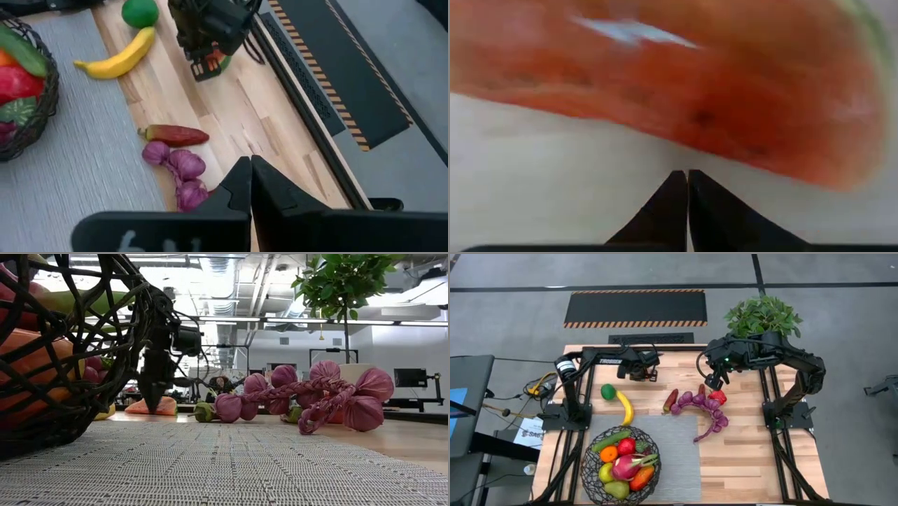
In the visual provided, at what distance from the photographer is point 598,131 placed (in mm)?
114

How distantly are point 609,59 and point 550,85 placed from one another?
0.080ft

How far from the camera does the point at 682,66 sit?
0.108 m

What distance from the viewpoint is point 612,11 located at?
0.351 ft

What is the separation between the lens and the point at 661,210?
0.074m

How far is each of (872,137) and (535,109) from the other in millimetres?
122

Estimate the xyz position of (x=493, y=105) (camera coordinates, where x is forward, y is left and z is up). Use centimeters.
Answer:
(11.5, 7.0, 0.8)

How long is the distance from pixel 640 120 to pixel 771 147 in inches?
1.88

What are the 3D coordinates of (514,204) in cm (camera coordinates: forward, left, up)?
(12.0, 6.5, -3.2)

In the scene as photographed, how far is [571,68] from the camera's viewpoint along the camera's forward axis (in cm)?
11.0

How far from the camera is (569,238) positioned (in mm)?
121

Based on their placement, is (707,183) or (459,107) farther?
(459,107)

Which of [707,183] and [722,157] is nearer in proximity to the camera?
[707,183]

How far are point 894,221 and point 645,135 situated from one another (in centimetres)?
9.5

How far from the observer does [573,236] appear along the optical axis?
12.1 cm

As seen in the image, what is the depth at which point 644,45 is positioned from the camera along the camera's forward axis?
0.108m

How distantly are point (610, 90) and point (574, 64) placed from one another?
0.016 meters

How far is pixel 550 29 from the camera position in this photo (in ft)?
0.357

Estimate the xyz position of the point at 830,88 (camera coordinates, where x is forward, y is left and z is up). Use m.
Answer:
(0.108, -0.053, 0.013)

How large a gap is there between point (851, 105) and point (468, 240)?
0.520ft
